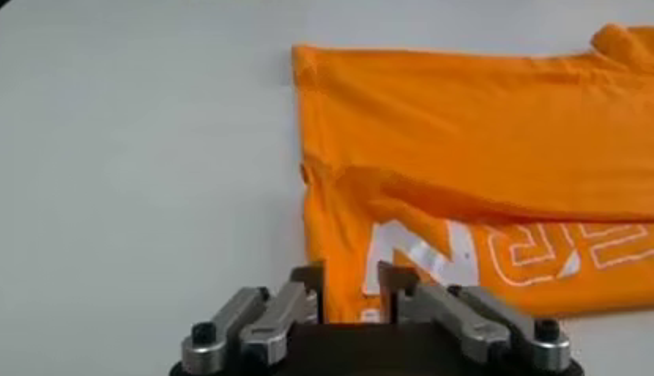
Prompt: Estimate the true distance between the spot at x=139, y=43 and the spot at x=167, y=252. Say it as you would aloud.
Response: Thirty centimetres

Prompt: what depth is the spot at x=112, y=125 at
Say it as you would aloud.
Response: Thirty-eight centimetres

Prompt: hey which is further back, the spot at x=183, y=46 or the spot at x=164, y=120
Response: The spot at x=183, y=46

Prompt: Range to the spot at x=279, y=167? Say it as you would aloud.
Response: Thirty-five centimetres

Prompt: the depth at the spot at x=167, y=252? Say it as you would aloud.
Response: Twenty-nine centimetres

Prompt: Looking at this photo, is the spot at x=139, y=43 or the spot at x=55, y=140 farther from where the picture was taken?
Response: The spot at x=139, y=43

